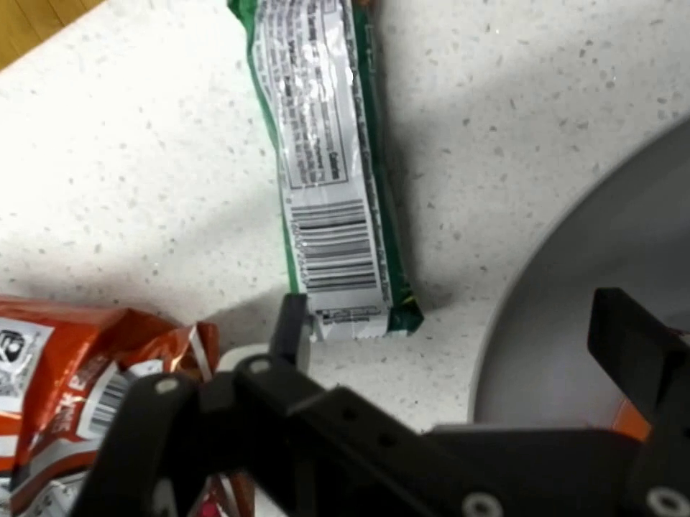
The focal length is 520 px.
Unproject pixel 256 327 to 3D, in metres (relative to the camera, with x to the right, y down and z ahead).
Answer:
(-0.037, 0.028, 0.219)

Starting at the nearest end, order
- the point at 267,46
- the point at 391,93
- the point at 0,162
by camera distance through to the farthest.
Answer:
the point at 267,46 < the point at 391,93 < the point at 0,162

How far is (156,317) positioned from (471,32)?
161 millimetres

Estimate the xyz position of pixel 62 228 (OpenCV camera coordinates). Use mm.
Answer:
(-114, -12, 214)

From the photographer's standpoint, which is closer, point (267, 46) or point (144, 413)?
point (144, 413)

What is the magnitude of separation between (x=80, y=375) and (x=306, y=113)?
0.111 metres

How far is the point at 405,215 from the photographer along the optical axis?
0.645 feet

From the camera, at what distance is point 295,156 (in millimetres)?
167

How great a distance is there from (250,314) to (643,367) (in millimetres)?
143

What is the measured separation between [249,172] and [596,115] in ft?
0.410

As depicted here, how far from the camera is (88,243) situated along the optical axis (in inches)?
8.44

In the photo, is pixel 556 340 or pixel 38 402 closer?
pixel 38 402

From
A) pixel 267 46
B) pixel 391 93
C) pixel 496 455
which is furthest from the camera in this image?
pixel 391 93

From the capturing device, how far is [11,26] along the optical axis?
105.6 cm

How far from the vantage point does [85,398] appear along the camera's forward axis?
16.8 cm

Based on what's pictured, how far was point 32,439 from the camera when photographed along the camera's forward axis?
0.574 feet

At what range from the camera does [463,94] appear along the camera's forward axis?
0.180 m

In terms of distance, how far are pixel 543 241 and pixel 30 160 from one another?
194 millimetres

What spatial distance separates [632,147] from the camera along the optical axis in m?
0.180

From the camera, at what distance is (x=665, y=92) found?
0.569ft

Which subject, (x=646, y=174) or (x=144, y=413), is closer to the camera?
(x=144, y=413)

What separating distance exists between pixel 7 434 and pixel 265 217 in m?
0.113

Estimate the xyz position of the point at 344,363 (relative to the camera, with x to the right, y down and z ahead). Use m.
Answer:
(0.000, 0.044, 0.220)
